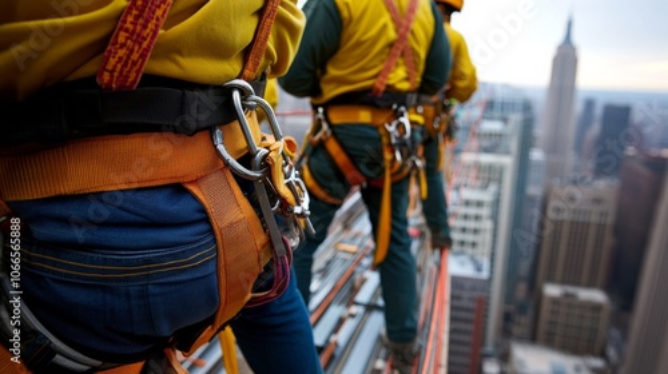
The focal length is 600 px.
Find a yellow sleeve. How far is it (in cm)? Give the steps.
Position in the image: (460, 68)
Opposite edges: (448, 24), (464, 102)
Size in the image = sqrt((464 - 448)^2 + (102 - 24)^2) = 80 px
Actual size: about 39.9 cm
Depth = focal length * actual size / size in the image = 600 * 39.9 / 80 = 299.2 cm
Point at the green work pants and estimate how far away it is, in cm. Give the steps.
Position in the image: (400, 237)
Opposite edges: (333, 127), (402, 341)
Size in the image = sqrt((402 - 333)^2 + (341 - 127)^2) = 225 px
Actual size: about 83.6 cm
Depth = focal length * actual size / size in the image = 600 * 83.6 / 225 = 222.9 cm
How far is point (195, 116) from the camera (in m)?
1.229
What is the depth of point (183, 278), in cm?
122.3
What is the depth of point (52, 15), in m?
1.125
